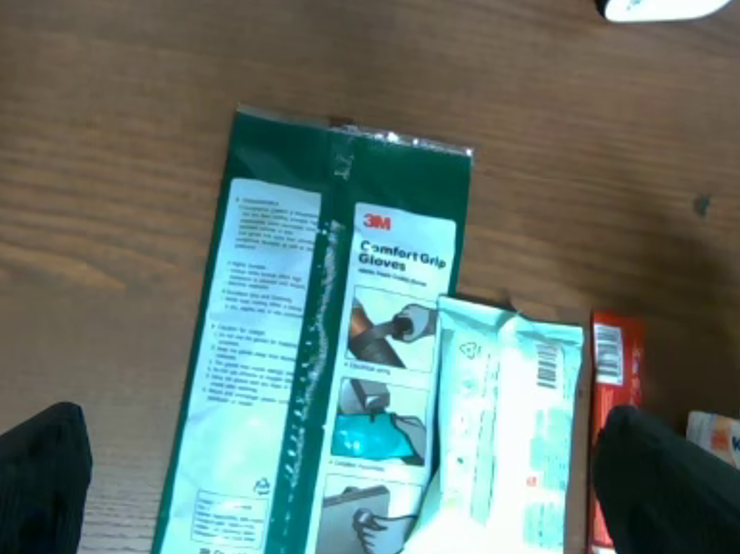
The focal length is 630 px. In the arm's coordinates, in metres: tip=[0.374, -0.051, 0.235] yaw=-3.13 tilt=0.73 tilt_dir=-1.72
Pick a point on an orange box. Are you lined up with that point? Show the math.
Orange box: pixel (616, 331)
Where the gripper would land if lowered vertically: (266, 400)
Error right in the image ≈ 0.197 m
Error up in the image ≈ 0.039 m
Image right, in the arm's axes = (cos(yaw), sin(yaw)) = (cos(-3.13), sin(-3.13)) = (-1.000, -0.012)
Image up, in the arm's axes = (-sin(yaw), cos(yaw)) = (0.012, -1.000)
Move = error right · image right + error up · image up = 0.197 · (-1.000, -0.012) + 0.039 · (0.012, -1.000) = (-0.197, -0.041) m
New position = tip + move = (0.374, -0.051) + (-0.197, -0.041) = (0.177, -0.092) m
Distance to move = √((-0.197)² + (-0.041)²) = 0.201 m
Lined up (within 0.02 m)? 0.201 ≥ 0.02, so no
